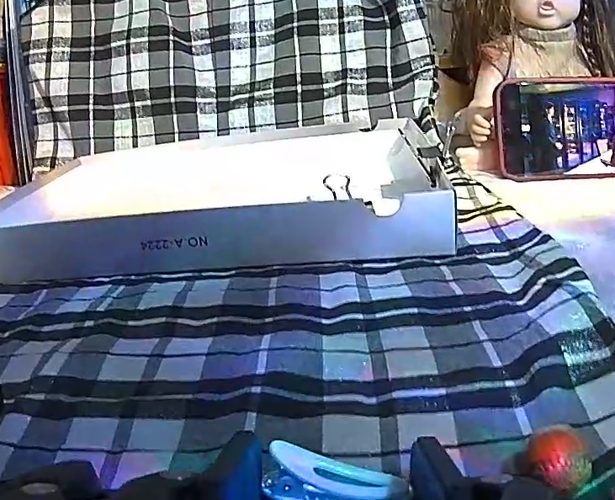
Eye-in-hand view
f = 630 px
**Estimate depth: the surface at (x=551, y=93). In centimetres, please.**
45.6 cm, roughly.

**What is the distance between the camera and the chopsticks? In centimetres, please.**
I can't tell, because I don't see any chopsticks.

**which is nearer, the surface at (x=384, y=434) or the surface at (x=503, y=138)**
The surface at (x=384, y=434) is nearer the lens.

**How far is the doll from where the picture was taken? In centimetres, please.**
The depth is 48.5 cm.

